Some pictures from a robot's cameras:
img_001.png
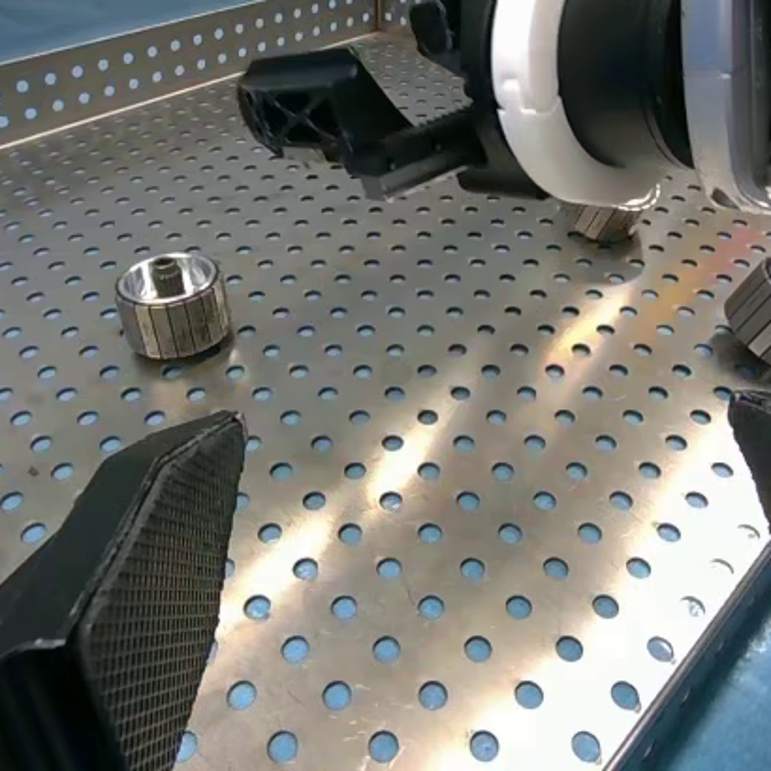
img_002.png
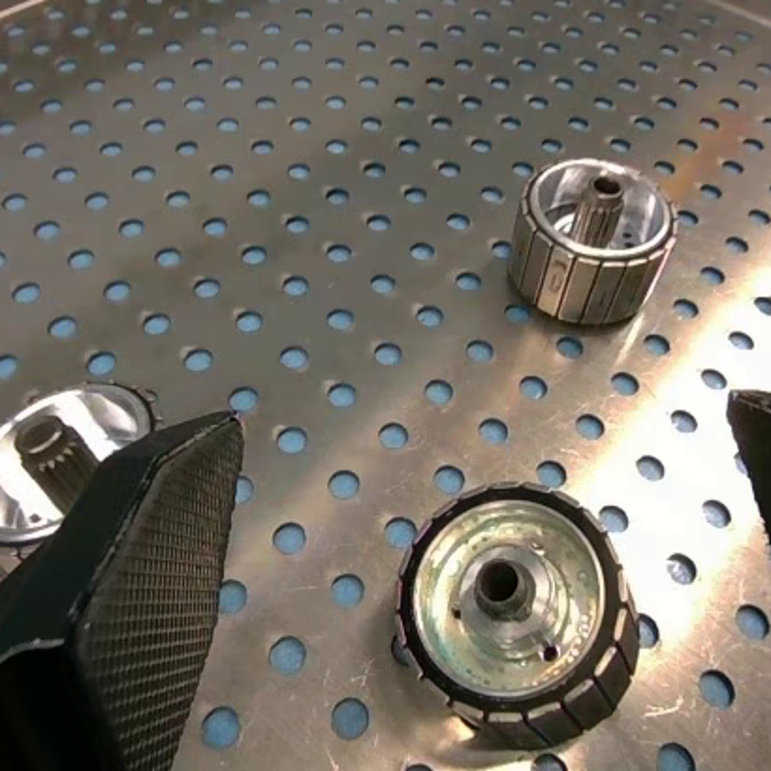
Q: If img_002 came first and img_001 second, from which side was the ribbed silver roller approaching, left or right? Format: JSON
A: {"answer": "right"}
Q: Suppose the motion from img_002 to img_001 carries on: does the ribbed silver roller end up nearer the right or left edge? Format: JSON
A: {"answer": "left"}
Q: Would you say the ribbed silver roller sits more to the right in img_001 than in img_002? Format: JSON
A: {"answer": "no"}
